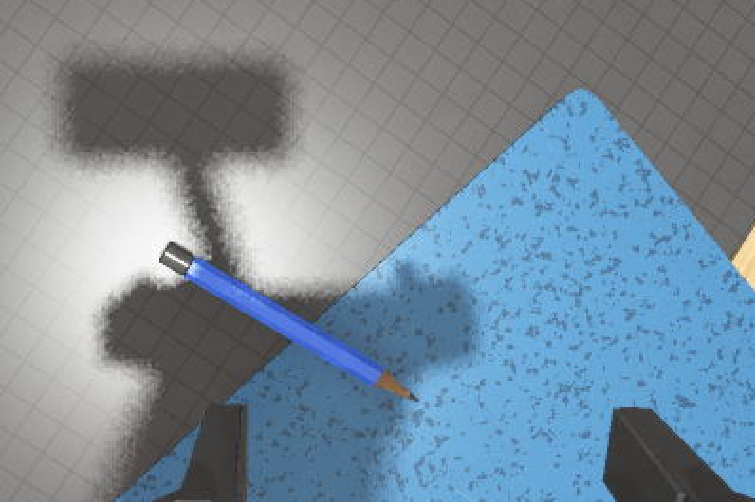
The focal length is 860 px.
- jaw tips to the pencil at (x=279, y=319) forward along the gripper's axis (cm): 19.4
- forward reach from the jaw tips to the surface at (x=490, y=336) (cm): 20.9
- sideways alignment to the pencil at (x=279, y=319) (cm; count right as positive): -2.6
